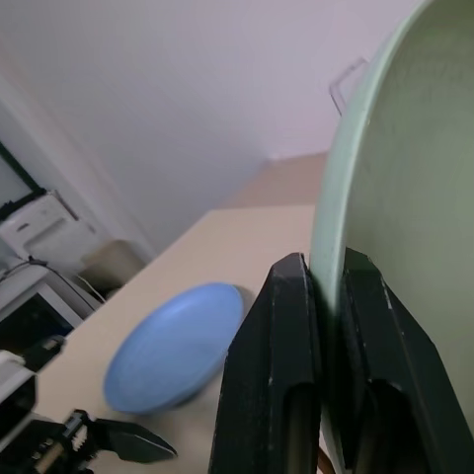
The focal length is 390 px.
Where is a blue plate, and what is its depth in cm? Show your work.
Location: (175, 351)
Opposite edges: (117, 409), (236, 290)
Size in the image = √((236 − 117)² + (409 − 290)²) = 168 px
Actual size ≈ 18.3 cm
Depth = focal length × actual size / size in the image = 390 × 18.3 / 168 = 42.5 cm
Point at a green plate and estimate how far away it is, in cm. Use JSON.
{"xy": [459, 180], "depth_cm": 14.9}
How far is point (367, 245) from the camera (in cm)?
11.2
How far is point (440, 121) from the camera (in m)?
0.14
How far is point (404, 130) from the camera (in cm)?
12.2
